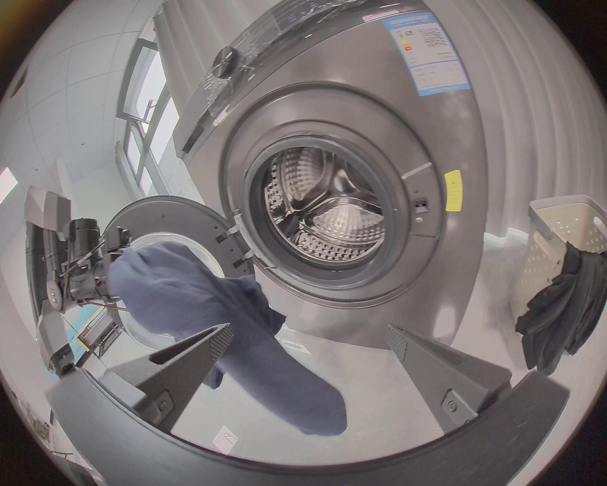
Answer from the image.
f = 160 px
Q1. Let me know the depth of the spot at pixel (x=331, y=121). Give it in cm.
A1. 18.9 cm.

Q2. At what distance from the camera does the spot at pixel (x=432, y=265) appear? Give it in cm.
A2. 22.6 cm.

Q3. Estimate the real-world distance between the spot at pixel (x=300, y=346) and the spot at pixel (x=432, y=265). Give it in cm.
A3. 55.4 cm.

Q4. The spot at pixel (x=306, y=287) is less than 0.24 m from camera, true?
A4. No.

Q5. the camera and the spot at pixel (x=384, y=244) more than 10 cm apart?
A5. Yes.

